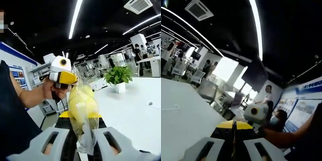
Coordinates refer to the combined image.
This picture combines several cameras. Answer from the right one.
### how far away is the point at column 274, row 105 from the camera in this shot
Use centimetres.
388.0 cm

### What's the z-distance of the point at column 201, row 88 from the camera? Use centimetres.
127.4 cm

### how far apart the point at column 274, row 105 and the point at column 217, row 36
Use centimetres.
517.3 cm

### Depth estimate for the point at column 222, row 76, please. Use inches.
205.2 in

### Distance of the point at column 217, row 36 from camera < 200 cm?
no

